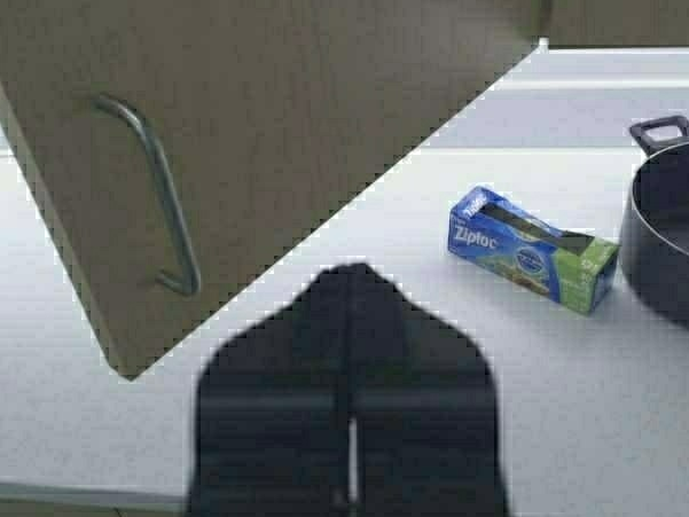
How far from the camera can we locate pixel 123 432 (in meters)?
0.738

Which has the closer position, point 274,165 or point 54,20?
point 54,20

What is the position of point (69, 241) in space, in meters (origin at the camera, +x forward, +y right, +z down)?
(0.316, -0.116, -0.007)

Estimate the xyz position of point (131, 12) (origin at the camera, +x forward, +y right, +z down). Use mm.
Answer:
(299, -86, -100)

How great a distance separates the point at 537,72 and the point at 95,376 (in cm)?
65.8

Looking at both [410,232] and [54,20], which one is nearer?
[54,20]

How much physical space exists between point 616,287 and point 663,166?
15.4 centimetres

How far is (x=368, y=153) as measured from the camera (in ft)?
1.523

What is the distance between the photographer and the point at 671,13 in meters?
0.560

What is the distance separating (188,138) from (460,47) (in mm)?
236

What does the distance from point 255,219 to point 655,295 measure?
519 millimetres

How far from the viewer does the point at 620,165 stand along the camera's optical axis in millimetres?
968

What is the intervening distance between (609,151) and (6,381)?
0.799m

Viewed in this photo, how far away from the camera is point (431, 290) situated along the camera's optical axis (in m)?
0.836

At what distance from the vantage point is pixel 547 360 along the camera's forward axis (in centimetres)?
74.5

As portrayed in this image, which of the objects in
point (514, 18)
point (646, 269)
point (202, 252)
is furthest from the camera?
point (646, 269)

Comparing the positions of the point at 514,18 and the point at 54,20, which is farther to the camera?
the point at 514,18

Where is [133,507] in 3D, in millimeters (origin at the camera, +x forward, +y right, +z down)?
(703, -198, 234)

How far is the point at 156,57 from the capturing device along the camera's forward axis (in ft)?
1.034

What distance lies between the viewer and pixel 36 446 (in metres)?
0.737

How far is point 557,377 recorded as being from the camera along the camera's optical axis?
2.390 ft

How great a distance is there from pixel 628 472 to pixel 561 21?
15.61 inches

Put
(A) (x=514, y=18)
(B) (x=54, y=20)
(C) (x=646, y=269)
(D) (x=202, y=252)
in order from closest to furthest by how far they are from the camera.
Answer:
(B) (x=54, y=20), (D) (x=202, y=252), (A) (x=514, y=18), (C) (x=646, y=269)
